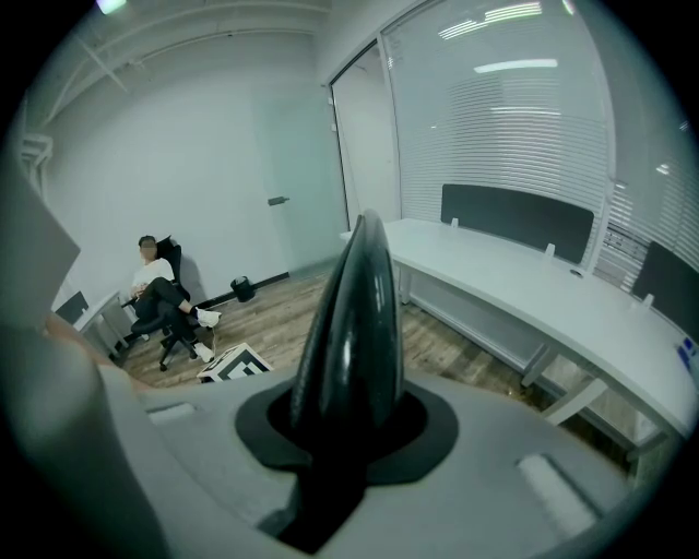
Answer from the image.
* **range to pixel [436, 268]:** 470mm
* **farther item, pixel [454, 204] vs pixel [216, 168]:** pixel [216, 168]
* **distance from camera to pixel [267, 280]:** 1951mm
